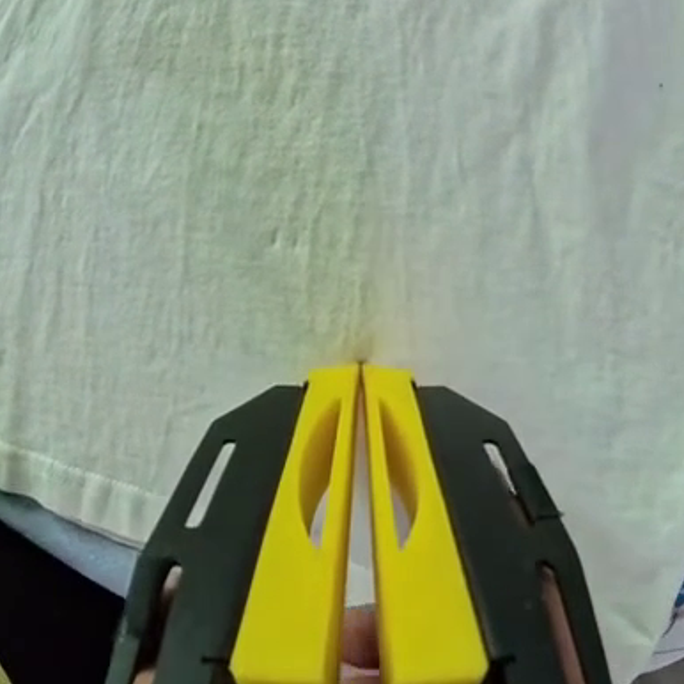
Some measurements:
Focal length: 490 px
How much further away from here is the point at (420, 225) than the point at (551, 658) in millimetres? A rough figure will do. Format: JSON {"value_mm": 137}
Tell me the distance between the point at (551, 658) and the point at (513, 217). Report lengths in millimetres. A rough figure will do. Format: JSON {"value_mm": 165}
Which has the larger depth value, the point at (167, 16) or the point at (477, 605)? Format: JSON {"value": "point at (167, 16)"}
